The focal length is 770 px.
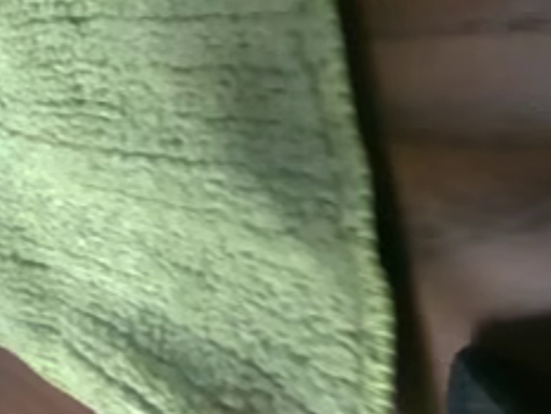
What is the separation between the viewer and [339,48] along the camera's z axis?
0.301 ft

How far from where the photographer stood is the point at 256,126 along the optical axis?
0.106m

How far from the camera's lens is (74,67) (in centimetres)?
12.8

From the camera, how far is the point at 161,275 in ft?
0.448

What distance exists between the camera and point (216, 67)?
0.105 metres

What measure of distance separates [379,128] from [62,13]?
0.199ft

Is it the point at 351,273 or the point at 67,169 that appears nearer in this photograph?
the point at 351,273

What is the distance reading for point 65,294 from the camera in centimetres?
16.4

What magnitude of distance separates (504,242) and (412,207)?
12mm

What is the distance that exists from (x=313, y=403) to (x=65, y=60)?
7.0 centimetres

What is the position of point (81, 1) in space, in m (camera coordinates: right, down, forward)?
(-0.031, -0.033, 0.118)

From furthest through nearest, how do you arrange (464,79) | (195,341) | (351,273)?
(195,341) → (351,273) → (464,79)

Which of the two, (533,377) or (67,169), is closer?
(533,377)

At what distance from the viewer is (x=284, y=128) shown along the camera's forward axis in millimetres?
103

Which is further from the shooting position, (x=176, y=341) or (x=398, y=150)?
(x=176, y=341)

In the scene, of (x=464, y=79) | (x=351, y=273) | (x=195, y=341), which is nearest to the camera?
(x=464, y=79)

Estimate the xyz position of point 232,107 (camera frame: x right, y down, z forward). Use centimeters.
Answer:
(-0.6, -1.4, 10.7)

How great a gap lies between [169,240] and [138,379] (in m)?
0.039

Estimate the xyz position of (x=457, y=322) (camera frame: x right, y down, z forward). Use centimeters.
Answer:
(2.2, 1.4, 10.0)

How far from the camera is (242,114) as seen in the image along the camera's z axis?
10.6cm

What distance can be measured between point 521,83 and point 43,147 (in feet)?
0.320

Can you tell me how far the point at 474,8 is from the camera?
0.078 m
